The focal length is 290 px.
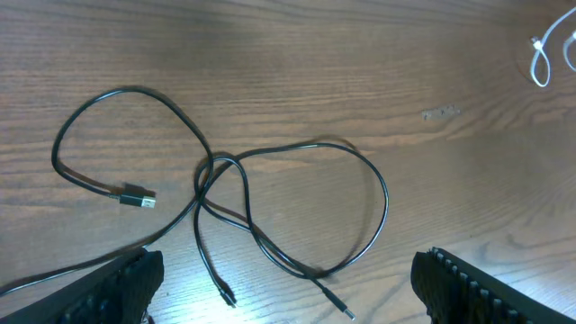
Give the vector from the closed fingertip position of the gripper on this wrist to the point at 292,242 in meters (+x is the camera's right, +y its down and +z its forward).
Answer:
(0.003, 0.066, 0.268)

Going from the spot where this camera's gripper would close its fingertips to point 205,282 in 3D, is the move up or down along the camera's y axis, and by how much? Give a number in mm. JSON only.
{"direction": "down", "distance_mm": 100}

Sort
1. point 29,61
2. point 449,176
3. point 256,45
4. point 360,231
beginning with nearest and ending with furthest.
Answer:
point 29,61, point 256,45, point 360,231, point 449,176

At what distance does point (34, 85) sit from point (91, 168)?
3.78 inches

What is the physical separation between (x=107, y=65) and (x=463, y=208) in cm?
53.2

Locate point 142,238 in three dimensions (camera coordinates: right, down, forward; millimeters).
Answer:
(-155, 80, 305)

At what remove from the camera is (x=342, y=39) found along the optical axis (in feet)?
1.362

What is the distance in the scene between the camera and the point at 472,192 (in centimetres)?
47.9

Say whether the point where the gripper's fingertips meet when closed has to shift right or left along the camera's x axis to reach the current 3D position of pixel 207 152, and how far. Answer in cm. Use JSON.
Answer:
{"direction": "left", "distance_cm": 9.3}

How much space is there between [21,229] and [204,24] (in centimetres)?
28.2

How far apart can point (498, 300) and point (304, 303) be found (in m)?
0.333

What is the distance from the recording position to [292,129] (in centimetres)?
37.5

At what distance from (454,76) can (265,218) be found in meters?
0.395

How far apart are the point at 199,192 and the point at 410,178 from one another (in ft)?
0.993

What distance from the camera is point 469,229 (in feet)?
1.545

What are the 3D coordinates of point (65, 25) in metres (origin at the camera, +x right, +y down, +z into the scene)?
(-0.230, -0.140, 0.296)

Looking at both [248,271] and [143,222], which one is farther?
[248,271]

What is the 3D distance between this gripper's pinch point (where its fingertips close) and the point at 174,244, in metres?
0.259

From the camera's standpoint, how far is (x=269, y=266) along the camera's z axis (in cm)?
35.1

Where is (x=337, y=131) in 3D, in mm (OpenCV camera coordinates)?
(65, -41, 399)

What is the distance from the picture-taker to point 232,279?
0.334 metres

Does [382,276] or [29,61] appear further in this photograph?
[382,276]

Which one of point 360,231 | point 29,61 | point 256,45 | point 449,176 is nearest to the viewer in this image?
point 29,61

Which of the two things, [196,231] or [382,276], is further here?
[382,276]

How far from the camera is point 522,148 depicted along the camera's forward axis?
0.534 meters

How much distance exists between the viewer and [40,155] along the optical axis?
0.919 feet

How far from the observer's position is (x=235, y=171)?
0.346 metres
